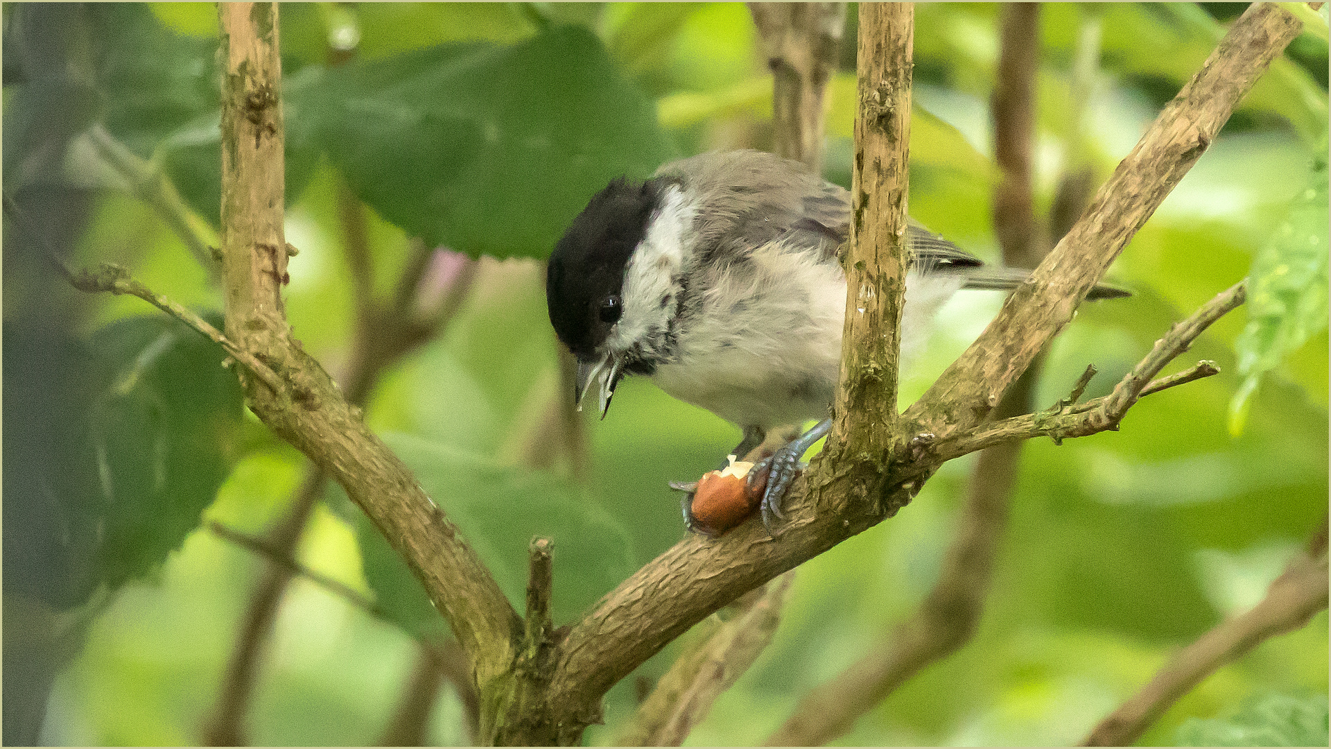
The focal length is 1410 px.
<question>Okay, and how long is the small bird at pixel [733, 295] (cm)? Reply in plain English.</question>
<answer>Somewhere around 11.9 centimetres.</answer>
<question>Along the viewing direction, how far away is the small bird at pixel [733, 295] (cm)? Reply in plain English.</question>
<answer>About 28.6 centimetres from the camera.</answer>
